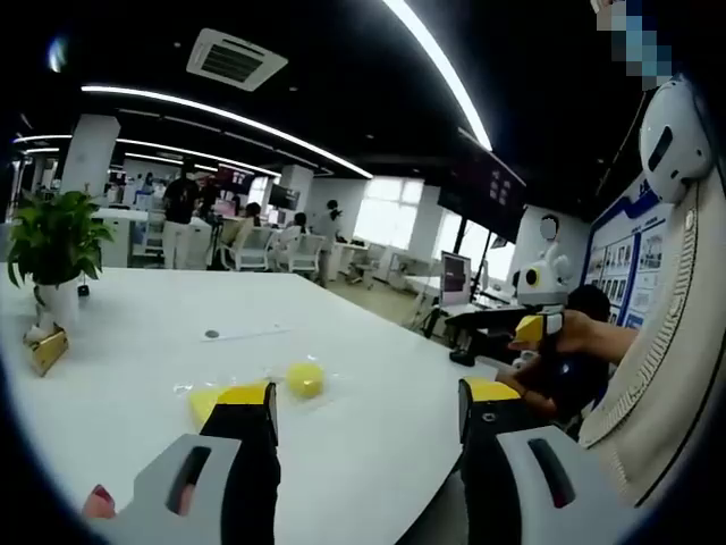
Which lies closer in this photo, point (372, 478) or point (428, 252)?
point (372, 478)

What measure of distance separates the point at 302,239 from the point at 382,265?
269.3 centimetres

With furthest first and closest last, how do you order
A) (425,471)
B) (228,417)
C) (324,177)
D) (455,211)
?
(324,177) > (455,211) > (425,471) > (228,417)

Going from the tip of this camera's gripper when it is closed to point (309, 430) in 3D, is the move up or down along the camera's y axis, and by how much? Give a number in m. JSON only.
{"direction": "down", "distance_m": 0.221}

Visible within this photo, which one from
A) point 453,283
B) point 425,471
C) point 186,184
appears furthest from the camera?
point 186,184

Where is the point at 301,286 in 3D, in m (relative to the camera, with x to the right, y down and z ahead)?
(-0.340, 0.071, 1.195)

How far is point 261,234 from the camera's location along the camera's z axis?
2697 mm

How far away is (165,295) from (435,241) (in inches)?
201.13

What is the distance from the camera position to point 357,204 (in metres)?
6.234

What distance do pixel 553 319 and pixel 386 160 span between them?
5.099 meters

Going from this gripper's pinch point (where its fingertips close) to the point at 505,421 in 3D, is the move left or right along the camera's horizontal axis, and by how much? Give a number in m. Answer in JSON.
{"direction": "right", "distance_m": 0.047}

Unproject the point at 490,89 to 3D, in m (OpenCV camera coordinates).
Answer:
(1.278, -1.907, 1.703)

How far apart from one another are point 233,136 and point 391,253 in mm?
4825

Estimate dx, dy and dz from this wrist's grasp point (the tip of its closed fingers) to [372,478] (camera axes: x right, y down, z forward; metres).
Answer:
(0.010, 0.260, 0.140)

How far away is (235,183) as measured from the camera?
9.668 ft

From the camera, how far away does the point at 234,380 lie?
15.58 inches

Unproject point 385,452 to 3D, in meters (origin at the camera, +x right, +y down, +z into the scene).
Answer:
(0.030, 0.307, 0.326)

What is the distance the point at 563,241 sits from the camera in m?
3.374

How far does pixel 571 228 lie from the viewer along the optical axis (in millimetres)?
3281

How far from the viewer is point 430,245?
5189 mm

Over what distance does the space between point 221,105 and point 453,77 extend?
141.12 inches

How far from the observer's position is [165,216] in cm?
197.4

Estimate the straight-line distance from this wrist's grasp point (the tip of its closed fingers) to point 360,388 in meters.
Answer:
0.436

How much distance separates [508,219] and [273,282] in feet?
4.015

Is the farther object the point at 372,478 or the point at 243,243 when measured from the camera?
the point at 243,243

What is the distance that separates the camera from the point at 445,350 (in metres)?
0.830
